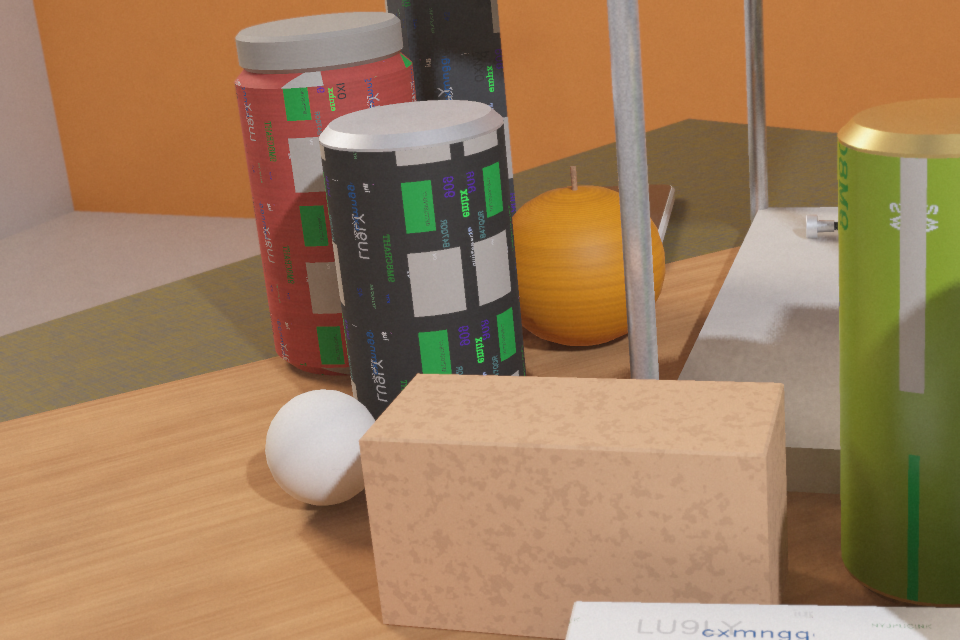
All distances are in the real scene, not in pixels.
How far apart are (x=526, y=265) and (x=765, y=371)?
0.371ft

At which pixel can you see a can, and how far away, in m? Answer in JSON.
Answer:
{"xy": [422, 244], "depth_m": 0.472}

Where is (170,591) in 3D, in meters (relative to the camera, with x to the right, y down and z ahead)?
(-0.097, 0.085, 0.433)

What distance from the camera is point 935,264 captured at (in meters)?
0.34

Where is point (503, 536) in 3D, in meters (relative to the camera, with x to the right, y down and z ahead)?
(0.006, 0.059, 0.379)

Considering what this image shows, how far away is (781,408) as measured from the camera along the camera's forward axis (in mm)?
385

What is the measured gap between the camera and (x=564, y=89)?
11.660 feet

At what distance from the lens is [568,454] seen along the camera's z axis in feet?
1.20

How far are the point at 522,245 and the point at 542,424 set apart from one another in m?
0.21

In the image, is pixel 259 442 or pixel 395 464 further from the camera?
pixel 259 442

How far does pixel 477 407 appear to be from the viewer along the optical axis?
1.294 ft

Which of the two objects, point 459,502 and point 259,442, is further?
point 259,442

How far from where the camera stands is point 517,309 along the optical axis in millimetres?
506

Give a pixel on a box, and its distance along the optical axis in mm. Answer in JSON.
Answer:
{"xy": [573, 498], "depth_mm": 369}

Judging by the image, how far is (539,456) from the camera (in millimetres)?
367

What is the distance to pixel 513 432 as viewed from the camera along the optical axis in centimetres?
37.5

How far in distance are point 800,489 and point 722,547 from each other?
10.4 cm

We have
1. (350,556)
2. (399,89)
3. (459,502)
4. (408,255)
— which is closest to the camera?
(459,502)

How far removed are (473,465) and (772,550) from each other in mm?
83
